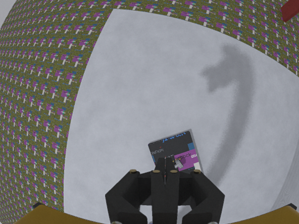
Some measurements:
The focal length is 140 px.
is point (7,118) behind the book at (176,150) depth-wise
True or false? True
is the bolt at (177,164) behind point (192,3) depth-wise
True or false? False
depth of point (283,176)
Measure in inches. 14.4 in
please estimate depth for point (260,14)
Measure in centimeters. 121.5 cm
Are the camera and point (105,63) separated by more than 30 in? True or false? False
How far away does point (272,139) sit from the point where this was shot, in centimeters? 38.1 cm
